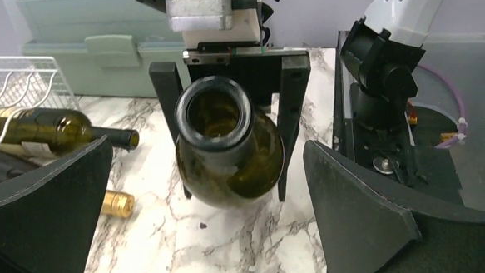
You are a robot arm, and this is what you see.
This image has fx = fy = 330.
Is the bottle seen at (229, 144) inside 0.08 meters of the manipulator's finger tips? Yes.
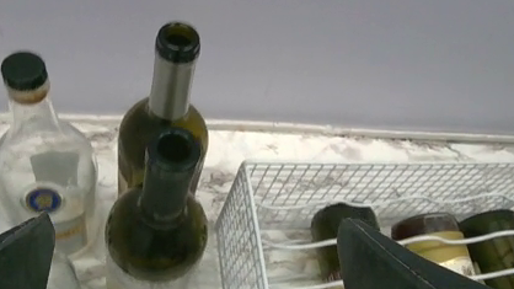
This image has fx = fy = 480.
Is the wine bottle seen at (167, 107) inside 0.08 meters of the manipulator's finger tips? No.
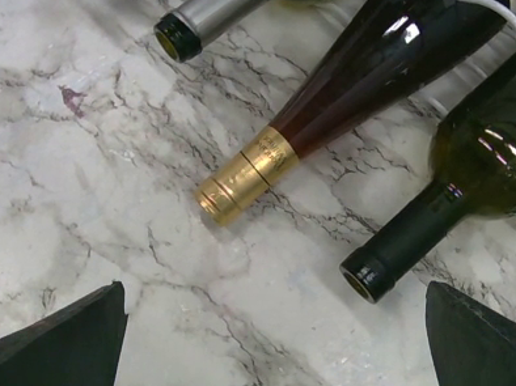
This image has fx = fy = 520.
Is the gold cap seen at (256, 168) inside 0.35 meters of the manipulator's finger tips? Yes.
